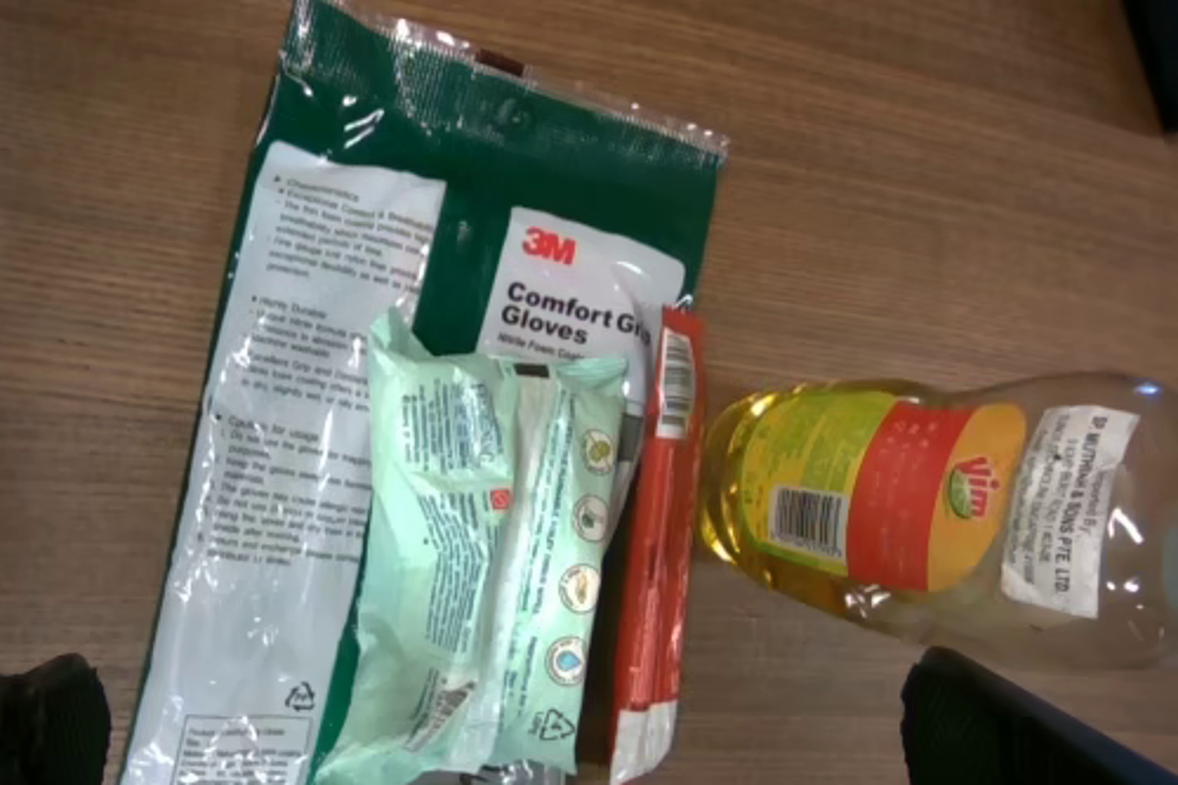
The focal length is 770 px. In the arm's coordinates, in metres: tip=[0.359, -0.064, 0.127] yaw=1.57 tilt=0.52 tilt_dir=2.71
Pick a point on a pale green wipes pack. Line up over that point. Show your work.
Pale green wipes pack: pixel (495, 427)
Where the gripper would land: (408, 558)
Error right in the picture ≈ 0.021 m
Error up in the picture ≈ 0.034 m
Picture right, in the arm's axes = (cos(yaw), sin(yaw)) = (cos(1.57), sin(1.57)) = (0.001, 1.000)
Picture up, in the arm's axes = (-sin(yaw), cos(yaw)) = (-1.000, 0.001)
Move = error right × picture right + error up × picture up = 0.021 × (0.001, 1.000) + 0.034 × (-1.000, 0.001) = (-0.034, 0.021) m
Goal = tip + move = (0.359, -0.064) + (-0.034, 0.021) = (0.325, -0.043) m
Distance to move = √((-0.034)² + 0.021²) = 0.040 m
Lined up before moving (within 0.02 m)? 0.040 ≥ 0.02, so no
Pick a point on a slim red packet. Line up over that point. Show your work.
Slim red packet: pixel (649, 658)
Where the gripper would land: (408, 558)
Error right in the picture ≈ 0.074 m
Error up in the picture ≈ -0.034 m
Picture right, in the arm's axes = (cos(yaw), sin(yaw)) = (cos(1.57), sin(1.57)) = (0.001, 1.000)
Picture up, in the arm's axes = (-sin(yaw), cos(yaw)) = (-1.000, 0.001)
Move = error right × picture right + error up × picture up = 0.074 × (0.001, 1.000) + (-0.034) × (-1.000, 0.001) = (0.034, 0.074) m
Goal = tip + move = (0.359, -0.064) + (0.034, 0.074) = (0.393, 0.010) m
Distance to move = √(0.034² + 0.074²) = 0.081 m
Lined up before moving (within 0.02 m)? 0.081 ≥ 0.02, so no
